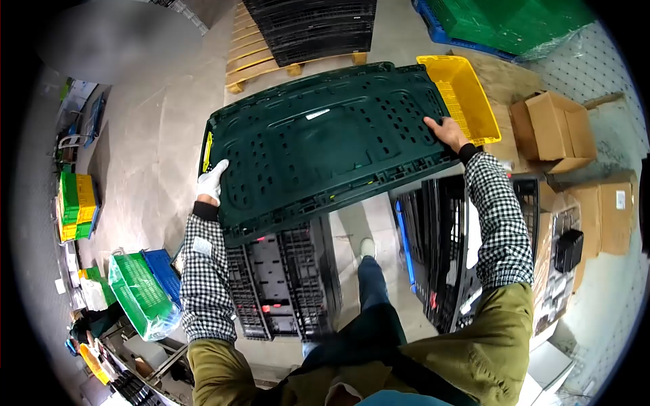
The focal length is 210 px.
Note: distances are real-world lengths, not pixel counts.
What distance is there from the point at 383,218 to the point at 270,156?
0.96 meters

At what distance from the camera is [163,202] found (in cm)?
134.6

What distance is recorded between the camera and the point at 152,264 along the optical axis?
1156 mm

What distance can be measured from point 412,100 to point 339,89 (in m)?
0.21

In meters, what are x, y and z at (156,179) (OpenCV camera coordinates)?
(-1.648, -0.244, 1.380)

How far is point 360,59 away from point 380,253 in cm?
130.7

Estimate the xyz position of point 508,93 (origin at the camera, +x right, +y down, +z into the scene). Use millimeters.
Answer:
(1339, -870, 1024)

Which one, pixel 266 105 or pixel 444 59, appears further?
pixel 444 59

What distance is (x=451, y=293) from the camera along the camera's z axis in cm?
59.2

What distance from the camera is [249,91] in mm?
1357

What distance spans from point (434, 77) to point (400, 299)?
1.56m

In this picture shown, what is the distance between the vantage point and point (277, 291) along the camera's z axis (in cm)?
71.7

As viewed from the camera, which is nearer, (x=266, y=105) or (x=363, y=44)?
(x=266, y=105)

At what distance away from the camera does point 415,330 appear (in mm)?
1316

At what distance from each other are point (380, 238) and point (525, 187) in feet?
2.96

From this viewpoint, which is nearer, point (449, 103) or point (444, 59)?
point (444, 59)

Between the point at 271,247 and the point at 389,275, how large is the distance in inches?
35.14

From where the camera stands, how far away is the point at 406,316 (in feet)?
4.33

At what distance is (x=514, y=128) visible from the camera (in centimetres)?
105.2

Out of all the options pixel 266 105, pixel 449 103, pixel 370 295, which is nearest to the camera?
pixel 266 105

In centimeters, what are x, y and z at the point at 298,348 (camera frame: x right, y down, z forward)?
(-24.9, 95.7, 115.0)

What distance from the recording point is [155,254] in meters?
1.26

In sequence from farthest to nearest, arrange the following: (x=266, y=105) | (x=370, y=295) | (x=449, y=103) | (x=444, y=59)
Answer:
(x=449, y=103) → (x=444, y=59) → (x=370, y=295) → (x=266, y=105)
